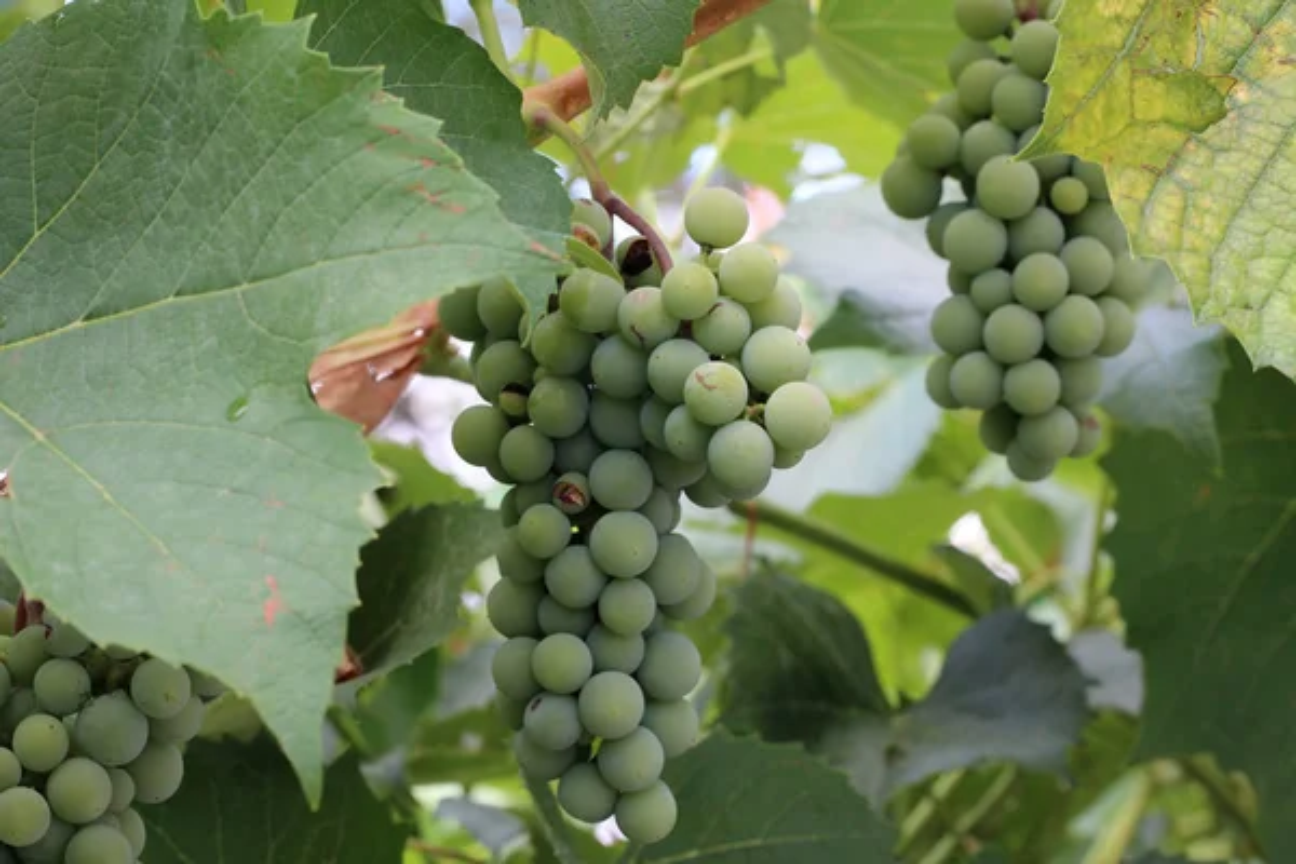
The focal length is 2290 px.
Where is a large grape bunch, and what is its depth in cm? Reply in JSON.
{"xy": [623, 487], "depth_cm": 49.9}
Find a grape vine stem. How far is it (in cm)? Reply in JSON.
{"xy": [854, 554], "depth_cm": 78.0}
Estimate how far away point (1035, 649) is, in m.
0.70
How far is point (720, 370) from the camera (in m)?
0.48
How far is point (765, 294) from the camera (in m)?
0.50
